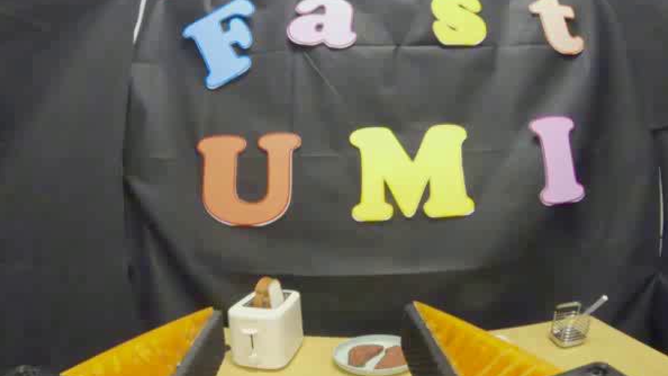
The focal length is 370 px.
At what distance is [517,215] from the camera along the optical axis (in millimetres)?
979

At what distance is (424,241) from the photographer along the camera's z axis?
98.4 centimetres

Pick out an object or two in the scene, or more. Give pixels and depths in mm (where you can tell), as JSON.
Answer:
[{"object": "small wire basket", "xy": [570, 322]}, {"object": "plate", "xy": [342, 358], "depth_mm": 709}, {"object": "white toaster", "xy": [265, 328], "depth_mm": 682}]

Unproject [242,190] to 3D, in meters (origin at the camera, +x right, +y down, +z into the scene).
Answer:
(-0.267, 0.011, 1.054)

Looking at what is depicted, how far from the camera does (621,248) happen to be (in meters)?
0.93

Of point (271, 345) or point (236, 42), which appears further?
point (236, 42)

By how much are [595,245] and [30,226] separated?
1.66 m

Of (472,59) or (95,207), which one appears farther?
(472,59)

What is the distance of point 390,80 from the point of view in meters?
1.11

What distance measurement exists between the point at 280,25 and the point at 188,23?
1.249 feet

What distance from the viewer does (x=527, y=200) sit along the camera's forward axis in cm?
98.5

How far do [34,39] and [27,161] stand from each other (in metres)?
0.44

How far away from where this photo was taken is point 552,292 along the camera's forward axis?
934 mm

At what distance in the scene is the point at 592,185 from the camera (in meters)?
0.98

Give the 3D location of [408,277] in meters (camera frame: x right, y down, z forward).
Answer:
(0.204, 0.278, 0.961)

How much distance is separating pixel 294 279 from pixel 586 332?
2.557ft

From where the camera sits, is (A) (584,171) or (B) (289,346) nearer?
(B) (289,346)

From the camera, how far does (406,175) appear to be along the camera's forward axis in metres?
1.03
